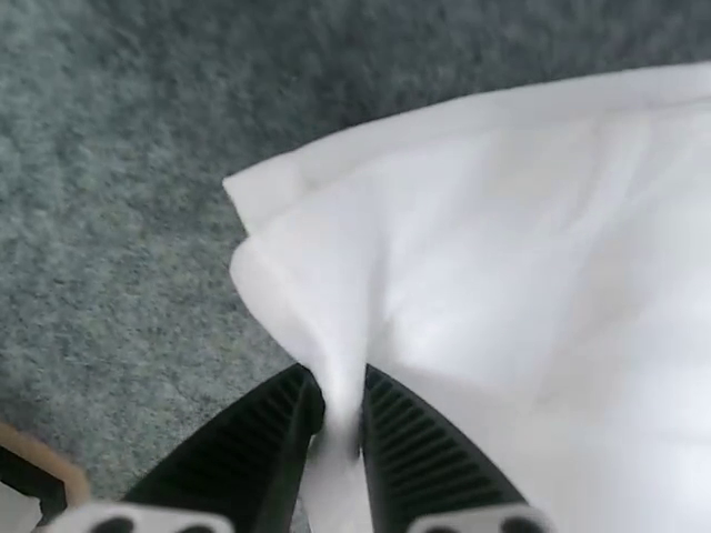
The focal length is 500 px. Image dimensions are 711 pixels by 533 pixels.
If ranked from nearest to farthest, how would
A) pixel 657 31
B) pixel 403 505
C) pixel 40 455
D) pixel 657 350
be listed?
pixel 403 505 < pixel 657 31 < pixel 657 350 < pixel 40 455

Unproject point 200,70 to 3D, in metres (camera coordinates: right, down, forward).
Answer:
(-0.037, -0.044, 0.111)

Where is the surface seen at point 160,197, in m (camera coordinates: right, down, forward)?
(-0.051, -0.018, 0.126)

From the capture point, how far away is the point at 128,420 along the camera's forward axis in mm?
163

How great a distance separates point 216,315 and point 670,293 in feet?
0.389

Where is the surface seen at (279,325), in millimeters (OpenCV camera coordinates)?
(-22, 15, 126)

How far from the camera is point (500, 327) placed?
128mm

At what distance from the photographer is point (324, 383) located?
12.3cm

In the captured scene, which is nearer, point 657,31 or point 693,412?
point 657,31

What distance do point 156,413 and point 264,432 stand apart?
3.17 inches

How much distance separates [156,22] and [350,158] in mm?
50

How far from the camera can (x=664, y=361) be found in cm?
13.1

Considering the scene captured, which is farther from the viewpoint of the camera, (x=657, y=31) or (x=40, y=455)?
(x=40, y=455)

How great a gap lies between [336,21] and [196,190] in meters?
0.052

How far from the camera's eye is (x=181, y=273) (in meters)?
0.136

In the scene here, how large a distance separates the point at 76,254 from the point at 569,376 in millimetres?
136

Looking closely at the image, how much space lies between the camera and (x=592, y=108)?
4.24 inches

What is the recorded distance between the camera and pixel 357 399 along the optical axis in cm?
12.3

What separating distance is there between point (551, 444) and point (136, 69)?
14.5 cm

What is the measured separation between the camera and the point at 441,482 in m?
0.086

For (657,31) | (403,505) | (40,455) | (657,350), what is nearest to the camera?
(403,505)

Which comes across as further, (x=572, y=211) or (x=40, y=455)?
(x=40, y=455)

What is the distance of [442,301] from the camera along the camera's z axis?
0.410 feet
